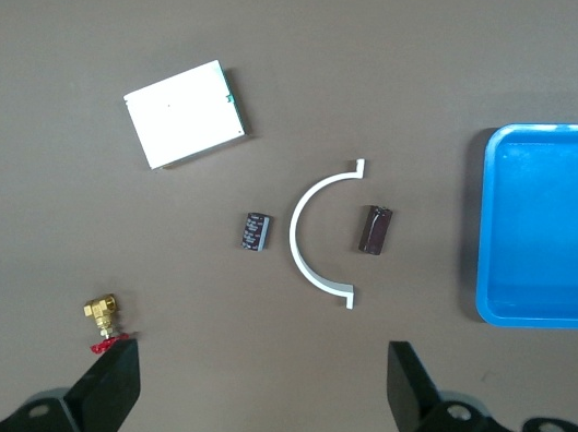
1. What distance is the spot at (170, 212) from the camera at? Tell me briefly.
Roughly 58.8 cm from the viewpoint.
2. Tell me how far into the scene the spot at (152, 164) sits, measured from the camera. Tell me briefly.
54.1 cm from the camera.
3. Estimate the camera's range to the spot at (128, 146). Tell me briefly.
57.8 cm or so.
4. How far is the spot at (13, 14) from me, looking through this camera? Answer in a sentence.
I'd say 56.0 cm.
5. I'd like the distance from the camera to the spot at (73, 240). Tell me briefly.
60.0 cm from the camera.
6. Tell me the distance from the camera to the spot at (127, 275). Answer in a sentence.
The depth is 60.4 cm.
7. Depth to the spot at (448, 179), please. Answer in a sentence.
That's 56.2 cm.
